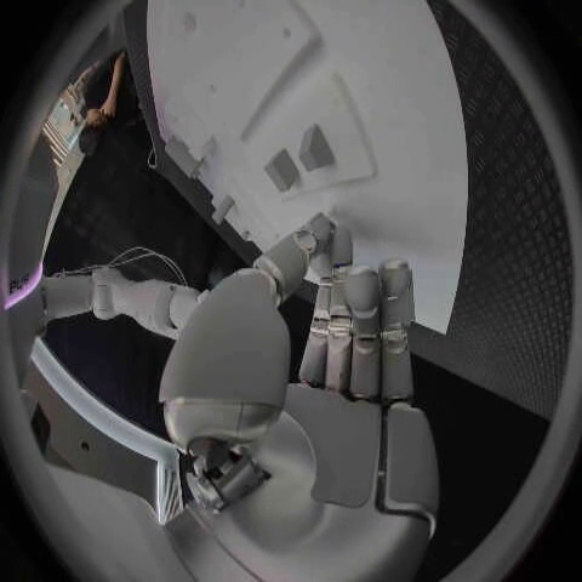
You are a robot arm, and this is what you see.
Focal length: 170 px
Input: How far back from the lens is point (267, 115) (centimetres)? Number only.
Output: 9.6
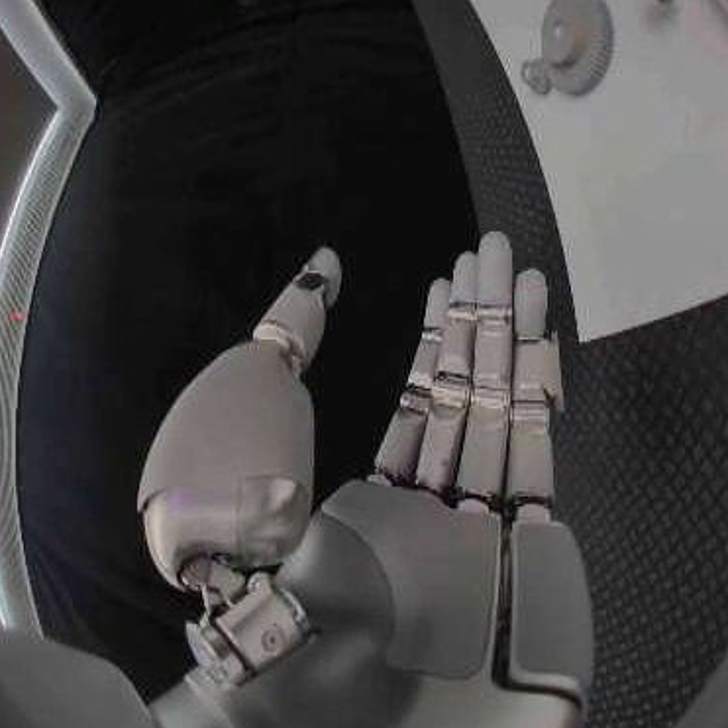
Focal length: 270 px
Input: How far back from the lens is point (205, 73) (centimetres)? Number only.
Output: 68.5
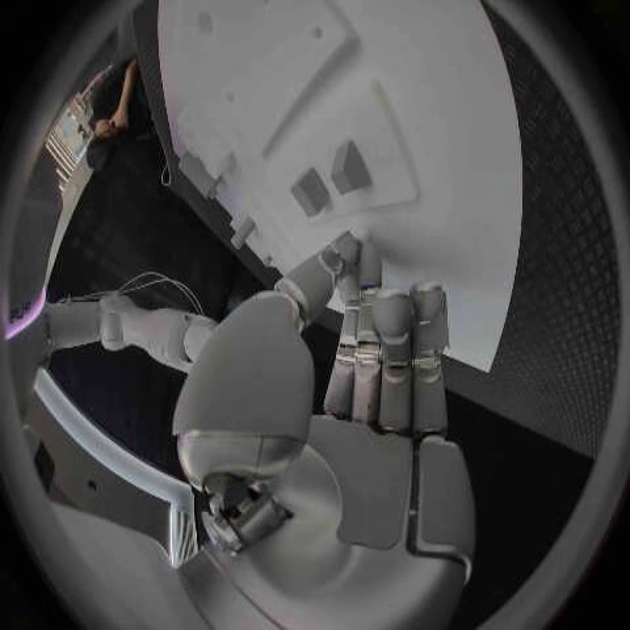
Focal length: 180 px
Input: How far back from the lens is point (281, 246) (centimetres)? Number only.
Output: 23.3
